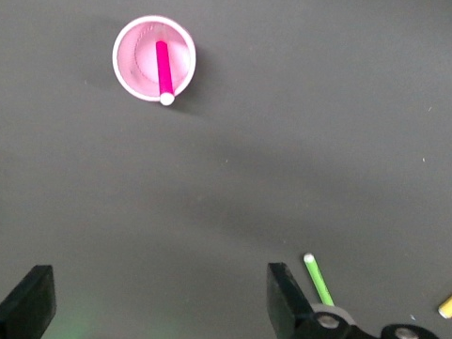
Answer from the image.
Question: gap between jaw tips and the pink marker near (166, 90)? Measure in cm. Answer in a sentence.
Answer: From the fingertips, the distance to the pink marker near (166, 90) comes to 25.7 cm.

Question: am i left of the pink cup near (135, 56)
True or false?
Answer: false

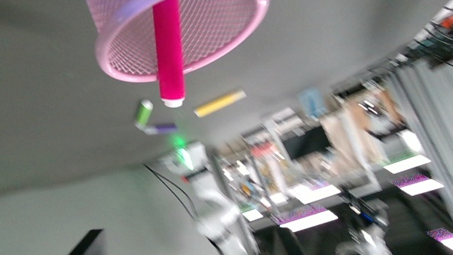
Question: gap between jaw tips and the pink marker near (170, 65)? Measure in cm. Answer in a sentence.
Answer: From the fingertips, the distance to the pink marker near (170, 65) comes to 10.4 cm.

